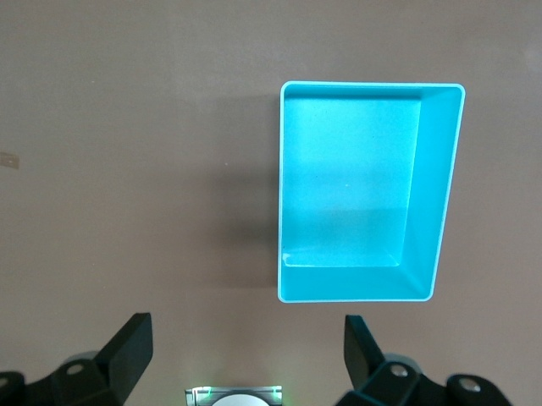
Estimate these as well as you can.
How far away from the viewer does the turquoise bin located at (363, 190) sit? ~22.0 inches
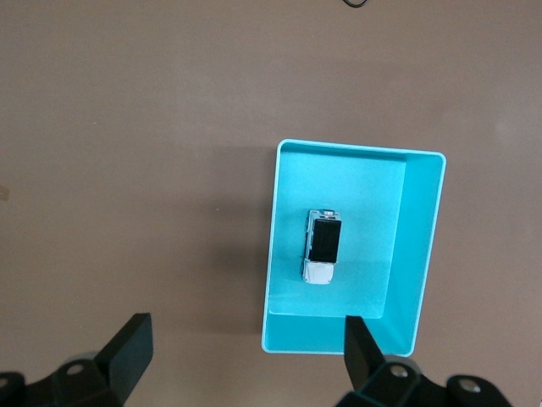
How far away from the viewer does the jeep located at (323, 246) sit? ~20.6 inches
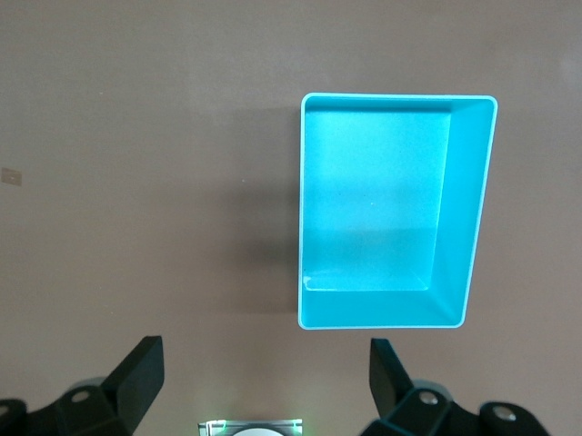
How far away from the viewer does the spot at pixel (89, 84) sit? ~19.7 inches
